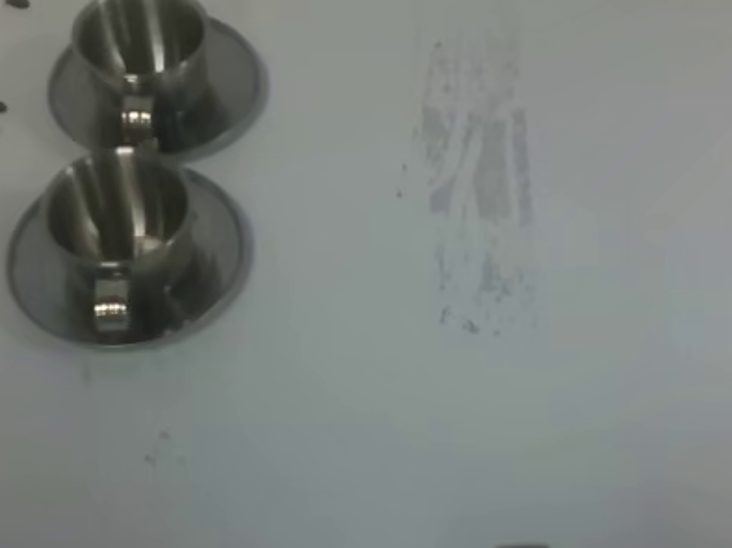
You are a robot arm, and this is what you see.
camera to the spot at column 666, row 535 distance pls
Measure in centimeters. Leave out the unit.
38.1

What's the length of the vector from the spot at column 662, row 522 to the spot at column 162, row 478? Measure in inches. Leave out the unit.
6.8

